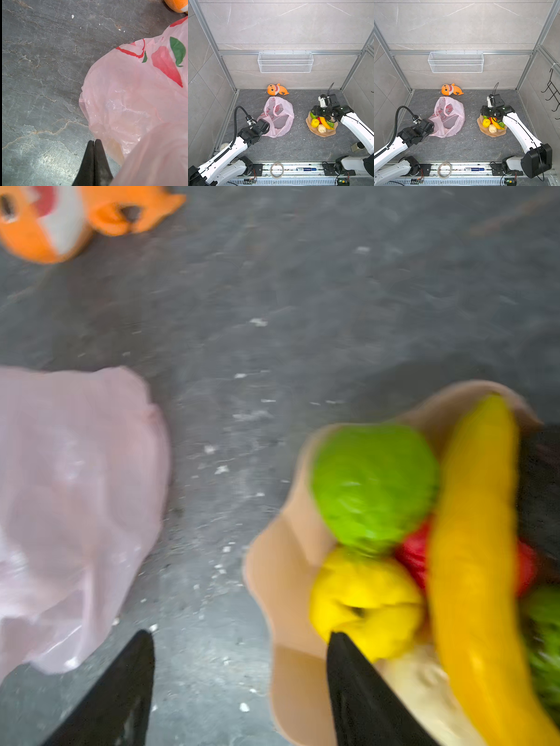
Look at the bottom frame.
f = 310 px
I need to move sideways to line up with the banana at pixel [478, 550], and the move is 11 cm to the right.
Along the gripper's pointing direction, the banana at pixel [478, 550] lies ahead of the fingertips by 6 cm.
